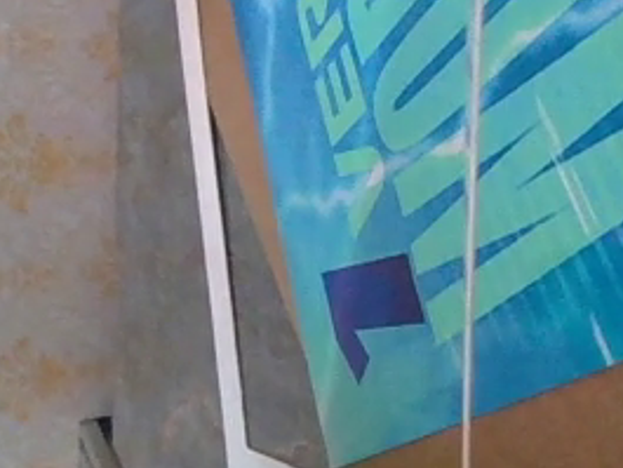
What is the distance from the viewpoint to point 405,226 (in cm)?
22.2

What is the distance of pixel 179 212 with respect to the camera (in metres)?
0.394

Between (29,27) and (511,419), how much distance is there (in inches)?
16.59

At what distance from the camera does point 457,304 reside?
0.204 meters

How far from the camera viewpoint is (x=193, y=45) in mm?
355

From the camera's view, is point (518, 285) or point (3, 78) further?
point (3, 78)

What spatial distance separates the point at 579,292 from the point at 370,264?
83mm

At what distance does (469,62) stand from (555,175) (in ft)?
0.118

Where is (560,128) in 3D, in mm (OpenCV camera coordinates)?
(46, -20, 165)

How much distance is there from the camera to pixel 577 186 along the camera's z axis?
0.162m

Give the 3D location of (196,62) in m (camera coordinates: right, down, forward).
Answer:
(-0.042, -0.065, 0.354)

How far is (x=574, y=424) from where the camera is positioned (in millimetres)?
170

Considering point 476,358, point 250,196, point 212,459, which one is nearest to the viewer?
point 476,358

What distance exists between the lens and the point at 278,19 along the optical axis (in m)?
0.279

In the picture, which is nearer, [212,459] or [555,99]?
[555,99]

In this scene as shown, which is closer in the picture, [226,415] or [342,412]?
[342,412]

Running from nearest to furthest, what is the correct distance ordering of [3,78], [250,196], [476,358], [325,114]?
[476,358] → [325,114] → [250,196] → [3,78]

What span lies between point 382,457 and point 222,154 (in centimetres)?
13.7

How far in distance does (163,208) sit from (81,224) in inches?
7.37

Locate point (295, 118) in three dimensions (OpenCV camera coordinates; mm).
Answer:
(-4, -34, 275)

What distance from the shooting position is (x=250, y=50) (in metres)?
0.303

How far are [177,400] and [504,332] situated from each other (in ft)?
0.857

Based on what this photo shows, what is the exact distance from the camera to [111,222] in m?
0.595
